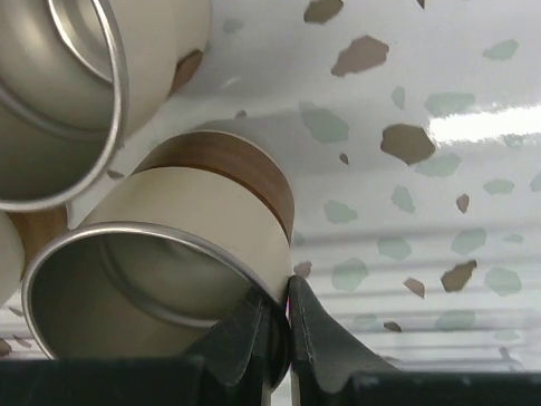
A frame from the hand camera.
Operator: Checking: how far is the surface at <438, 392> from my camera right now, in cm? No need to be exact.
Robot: 3 cm or so.
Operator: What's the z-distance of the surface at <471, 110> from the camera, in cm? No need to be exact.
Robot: The camera is 16 cm from the surface at <471, 110>.
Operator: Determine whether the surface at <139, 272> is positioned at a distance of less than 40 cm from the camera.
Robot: yep
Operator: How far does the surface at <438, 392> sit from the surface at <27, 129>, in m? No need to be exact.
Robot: Looks like 0.15 m.
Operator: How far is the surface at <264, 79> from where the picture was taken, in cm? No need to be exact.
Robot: Roughly 17 cm.
